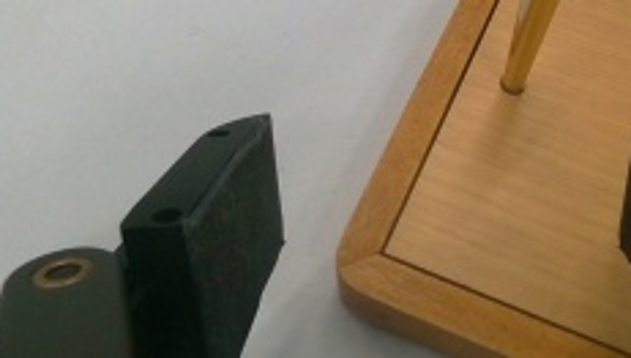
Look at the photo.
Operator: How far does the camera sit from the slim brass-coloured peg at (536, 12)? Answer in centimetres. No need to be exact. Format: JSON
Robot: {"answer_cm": 11}
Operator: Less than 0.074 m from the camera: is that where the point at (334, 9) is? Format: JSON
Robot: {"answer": false}
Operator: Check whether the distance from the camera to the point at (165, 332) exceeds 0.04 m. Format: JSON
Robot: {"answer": true}
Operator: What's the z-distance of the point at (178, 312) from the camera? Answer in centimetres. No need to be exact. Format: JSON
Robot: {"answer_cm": 8}
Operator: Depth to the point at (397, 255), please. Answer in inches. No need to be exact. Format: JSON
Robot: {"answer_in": 5}
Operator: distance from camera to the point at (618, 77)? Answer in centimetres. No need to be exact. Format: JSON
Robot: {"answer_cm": 14}
